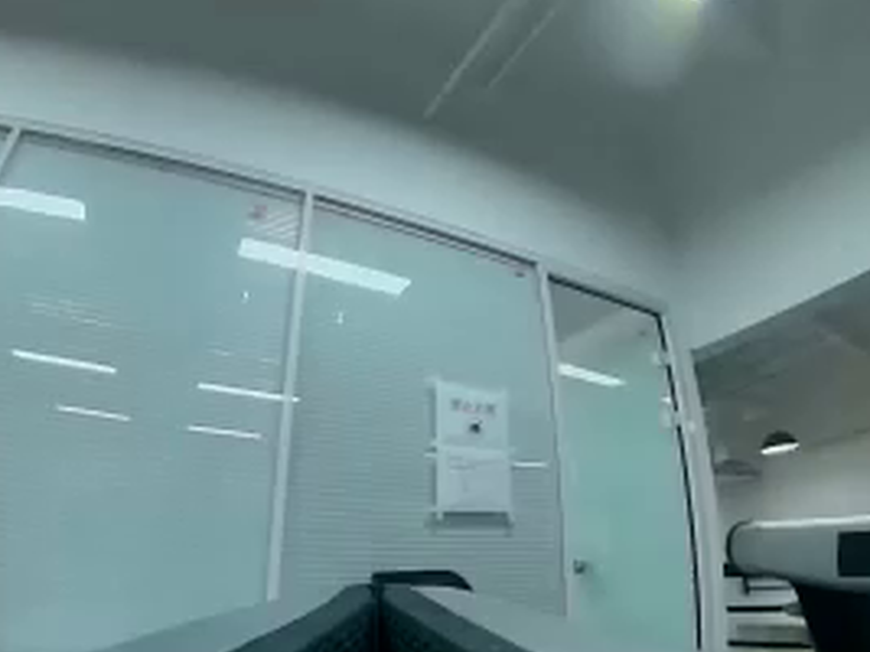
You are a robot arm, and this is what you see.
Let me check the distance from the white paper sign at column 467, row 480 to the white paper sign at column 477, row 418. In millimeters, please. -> Around 251 mm, point to point.
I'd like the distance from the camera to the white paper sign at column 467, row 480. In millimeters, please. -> 1780 mm or so.
